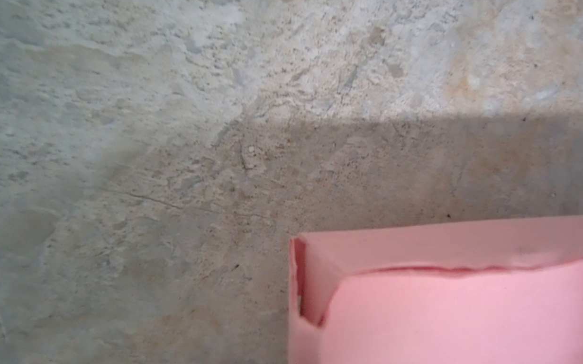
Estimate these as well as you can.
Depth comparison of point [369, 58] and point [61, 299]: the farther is point [369, 58].
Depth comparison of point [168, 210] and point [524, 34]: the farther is point [524, 34].
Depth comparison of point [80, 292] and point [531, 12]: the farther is point [531, 12].
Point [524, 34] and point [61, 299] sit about 8 inches from each other.
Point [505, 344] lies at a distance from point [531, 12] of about 5 inches.
